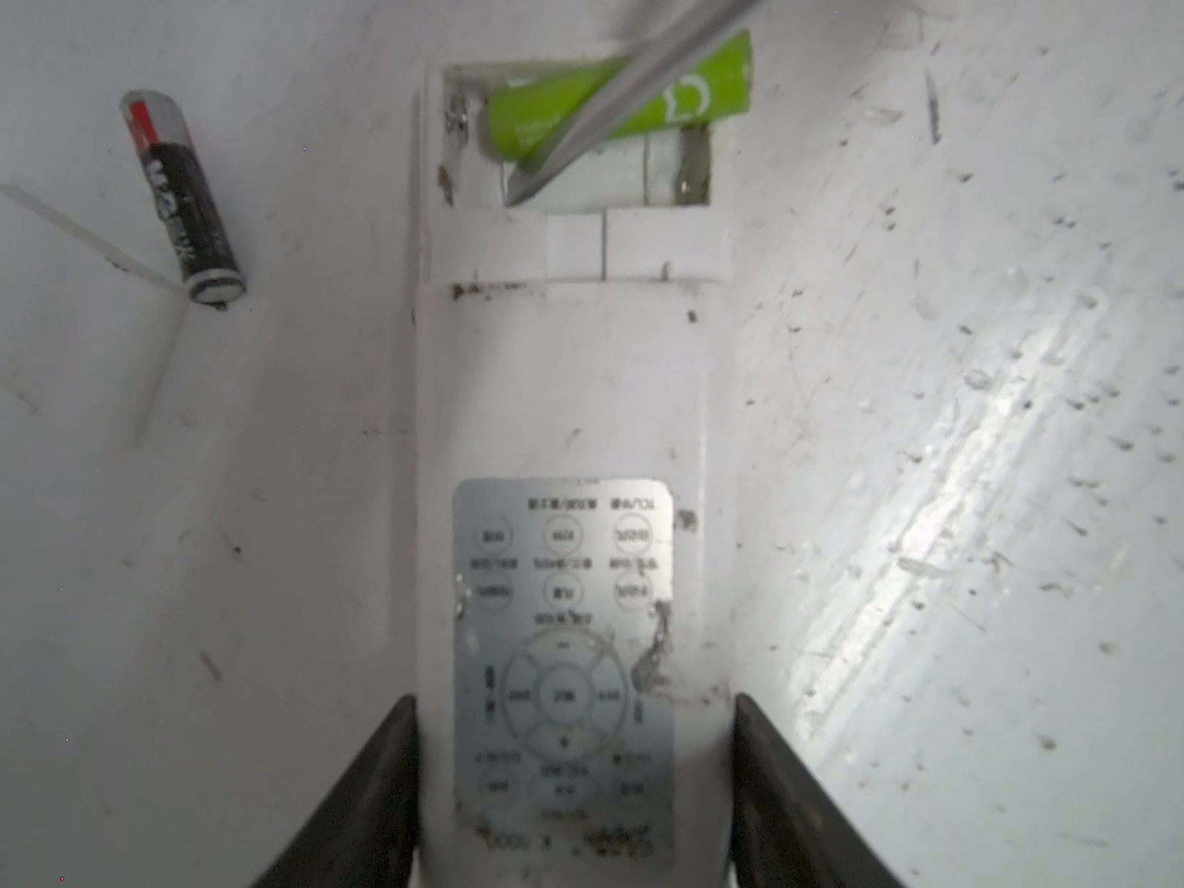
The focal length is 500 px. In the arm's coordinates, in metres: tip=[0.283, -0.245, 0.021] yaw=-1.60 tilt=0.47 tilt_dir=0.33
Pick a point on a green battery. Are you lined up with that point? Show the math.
Green battery: at (707, 94)
Going straight down, the gripper lands at: (569, 721)
Gap right in the picture ≈ 0.024 m
Gap up in the picture ≈ 0.101 m
Picture right, in the arm's axes = (cos(yaw), sin(yaw)) = (cos(-1.60), sin(-1.60)) = (-0.029, -1.000)
Picture up, in the arm's axes = (-sin(yaw), cos(yaw)) = (1.000, -0.029)
Move = gap right × picture right + gap up × picture up = 0.024 × (-0.029, -1.000) + 0.101 × (1.000, -0.029) = (0.100, -0.027) m
Target = tip + move = (0.283, -0.245) + (0.100, -0.027) = (0.383, -0.272) m
Distance to move = √(0.100² + (-0.027)²) = 0.104 m
Lined up (within 0.02 m)? 0.104 ≥ 0.02, so no
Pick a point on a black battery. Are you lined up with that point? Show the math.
Black battery: at (214, 282)
Going straight down, the gripper lands at: (569, 721)
Gap right in the picture ≈ -0.075 m
Gap up in the picture ≈ 0.080 m
Picture right, in the arm's axes = (cos(yaw), sin(yaw)) = (cos(-1.60), sin(-1.60)) = (-0.029, -1.000)
Picture up, in the arm's axes = (-sin(yaw), cos(yaw)) = (1.000, -0.029)
Move = gap right × picture right + gap up × picture up = -0.075 × (-0.029, -1.000) + 0.080 × (1.000, -0.029) = (0.082, 0.073) m
Target = tip + move = (0.283, -0.245) + (0.082, 0.073) = (0.365, -0.172) m
Distance to move = √(0.082² + 0.073²) = 0.110 m
Lined up (within 0.02 m)? 0.110 ≥ 0.02, so no
